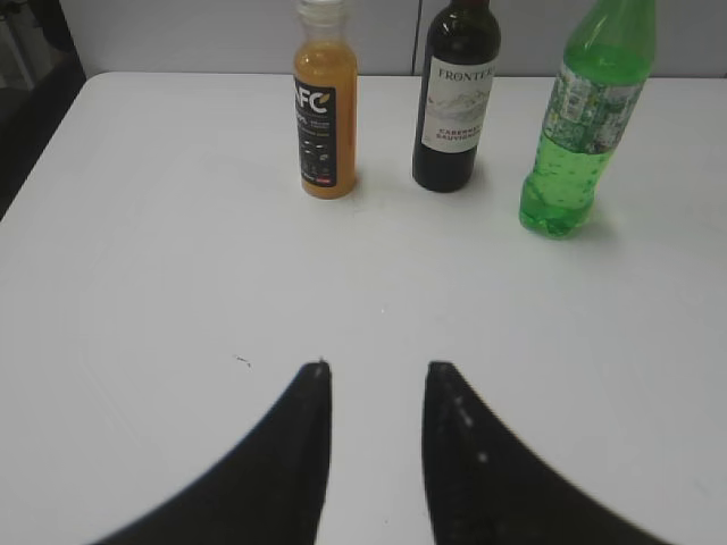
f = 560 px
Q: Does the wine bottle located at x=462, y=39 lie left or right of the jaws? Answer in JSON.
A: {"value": "right"}
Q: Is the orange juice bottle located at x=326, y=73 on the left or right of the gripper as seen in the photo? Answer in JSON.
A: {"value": "left"}
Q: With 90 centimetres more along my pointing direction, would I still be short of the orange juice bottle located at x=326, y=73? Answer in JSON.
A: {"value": false}
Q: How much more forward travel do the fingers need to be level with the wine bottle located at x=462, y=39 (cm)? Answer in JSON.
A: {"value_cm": 36}
